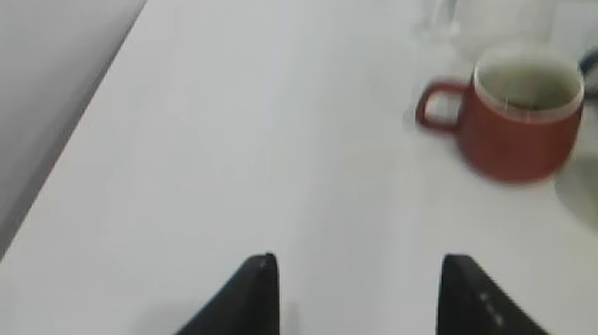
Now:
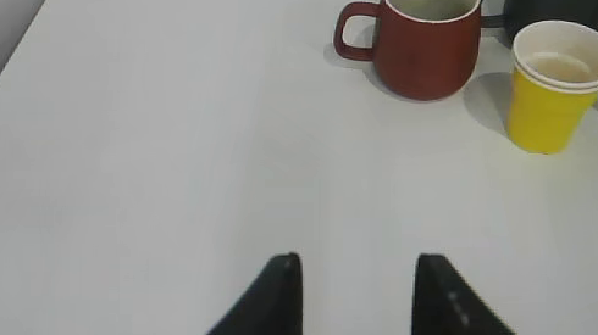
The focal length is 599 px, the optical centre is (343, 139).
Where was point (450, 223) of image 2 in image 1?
out of view
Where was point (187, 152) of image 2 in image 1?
[255, 231]
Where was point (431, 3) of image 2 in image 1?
[525, 79]
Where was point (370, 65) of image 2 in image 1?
[453, 139]
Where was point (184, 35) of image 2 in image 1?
[259, 91]
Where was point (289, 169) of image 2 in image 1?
[360, 261]
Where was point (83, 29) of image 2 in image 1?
[159, 78]
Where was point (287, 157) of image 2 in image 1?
[358, 246]
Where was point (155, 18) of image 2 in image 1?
[231, 69]
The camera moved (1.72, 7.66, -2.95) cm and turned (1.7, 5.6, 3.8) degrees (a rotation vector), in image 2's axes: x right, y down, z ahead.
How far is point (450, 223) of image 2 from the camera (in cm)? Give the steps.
In image 1: out of view, so can't triangulate
Depth: about 41.9 cm
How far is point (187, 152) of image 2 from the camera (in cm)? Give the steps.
In image 1: (255, 231)
Lens distortion: small
Corrected for the turn = (255, 231) rotated by (-1.7, -5.6, -3.8) degrees = (201, 259)
Shift in y = 259 - 152 = 107 px
Pixels from centre = 259 - 139 = 120 px
Depth = (focal length * move down - pixels from centre * move ahead) / shift = (599 * 7.66 - 120 * (-2.95)) / 107 = (4588.34 - (-354)) / 107 = 4942.34 / 107 = 46.2 cm
